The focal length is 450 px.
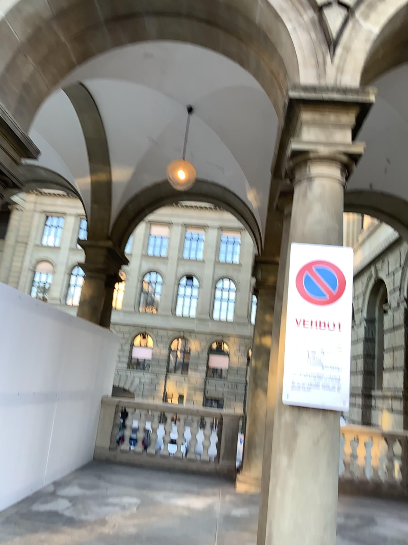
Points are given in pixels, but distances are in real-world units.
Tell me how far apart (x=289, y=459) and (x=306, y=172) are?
191 centimetres

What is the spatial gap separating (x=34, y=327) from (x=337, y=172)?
11.1 ft

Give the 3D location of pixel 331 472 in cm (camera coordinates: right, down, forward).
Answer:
(74, 119, 263)

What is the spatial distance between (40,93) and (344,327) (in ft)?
11.9

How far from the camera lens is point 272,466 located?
280 cm

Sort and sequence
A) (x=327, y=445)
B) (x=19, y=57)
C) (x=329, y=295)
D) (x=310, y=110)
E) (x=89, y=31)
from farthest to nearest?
(x=89, y=31) > (x=19, y=57) > (x=310, y=110) > (x=329, y=295) > (x=327, y=445)

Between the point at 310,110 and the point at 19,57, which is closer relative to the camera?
the point at 310,110

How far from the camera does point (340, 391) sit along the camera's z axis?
2742 mm

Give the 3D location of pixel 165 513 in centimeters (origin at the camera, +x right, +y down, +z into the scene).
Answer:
(-41, 271, 498)

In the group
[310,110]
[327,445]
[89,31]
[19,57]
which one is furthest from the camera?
[89,31]

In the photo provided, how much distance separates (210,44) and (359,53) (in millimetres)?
1583

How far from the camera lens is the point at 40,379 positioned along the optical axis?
16.2ft

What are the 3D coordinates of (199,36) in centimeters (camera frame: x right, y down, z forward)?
(-3, -218, 429)

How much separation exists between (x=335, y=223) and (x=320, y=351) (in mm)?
899

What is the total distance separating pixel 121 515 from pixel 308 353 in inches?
125

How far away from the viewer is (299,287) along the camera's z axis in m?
2.93

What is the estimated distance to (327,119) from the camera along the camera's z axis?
324 centimetres

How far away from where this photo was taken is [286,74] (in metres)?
3.76

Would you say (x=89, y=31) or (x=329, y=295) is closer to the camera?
(x=329, y=295)

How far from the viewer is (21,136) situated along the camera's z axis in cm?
421

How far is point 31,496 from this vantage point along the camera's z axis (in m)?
4.83

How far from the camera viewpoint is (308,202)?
3.16 meters
